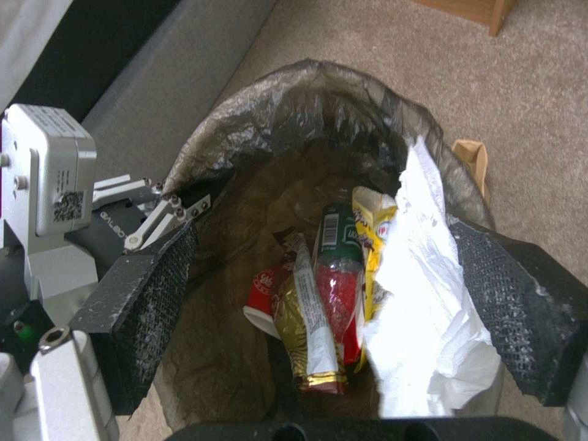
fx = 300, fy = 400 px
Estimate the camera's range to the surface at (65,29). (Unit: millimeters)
513 millimeters.
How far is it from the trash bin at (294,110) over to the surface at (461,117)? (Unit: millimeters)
413 millimeters.
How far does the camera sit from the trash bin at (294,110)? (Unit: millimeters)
238 millimeters.
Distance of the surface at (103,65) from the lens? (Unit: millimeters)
561 millimeters.
